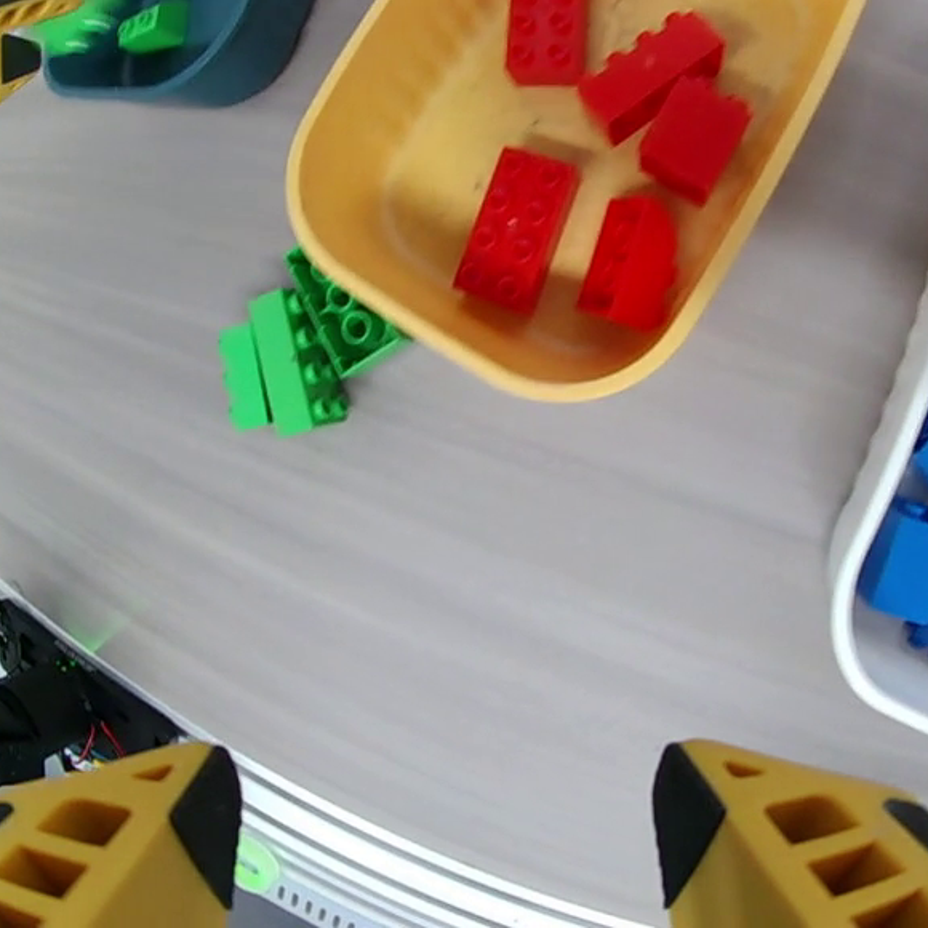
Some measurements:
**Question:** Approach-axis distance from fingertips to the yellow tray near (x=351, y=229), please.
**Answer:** ~22.1cm

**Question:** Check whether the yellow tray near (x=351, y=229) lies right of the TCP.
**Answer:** no

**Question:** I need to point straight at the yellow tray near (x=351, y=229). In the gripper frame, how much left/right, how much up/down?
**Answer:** left: 4.6cm, then up: 4.3cm

